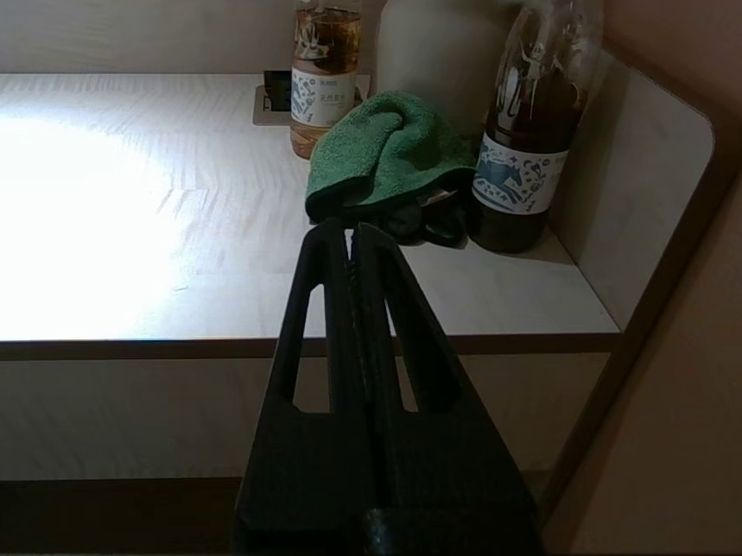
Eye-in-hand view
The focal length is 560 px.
### The dark bottle doesn't move. Which direction in the frame, up or down, does the green fleece cloth at 393,154 have to travel to reach it?
Up.

### To get the green fleece cloth at 393,154 over to the dark bottle, would it have to go right or left in the image?
Right.

### Would the green fleece cloth at 393,154 be narrow enough for fingers opened to 60 mm? True or false?
False.

